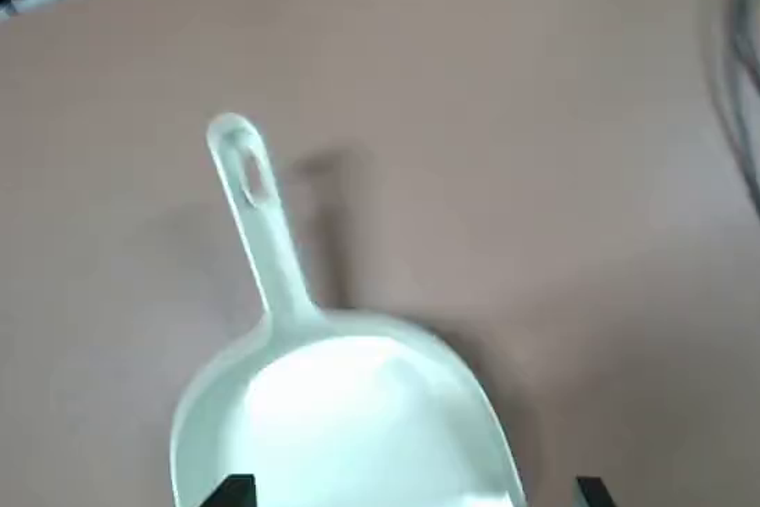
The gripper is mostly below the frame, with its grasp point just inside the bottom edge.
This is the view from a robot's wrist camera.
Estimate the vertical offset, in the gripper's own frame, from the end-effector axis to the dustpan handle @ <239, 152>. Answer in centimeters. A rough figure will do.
up by 12 centimeters
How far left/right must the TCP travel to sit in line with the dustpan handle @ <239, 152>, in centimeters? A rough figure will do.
left by 12 centimeters
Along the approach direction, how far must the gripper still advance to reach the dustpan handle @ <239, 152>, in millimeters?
193 millimeters
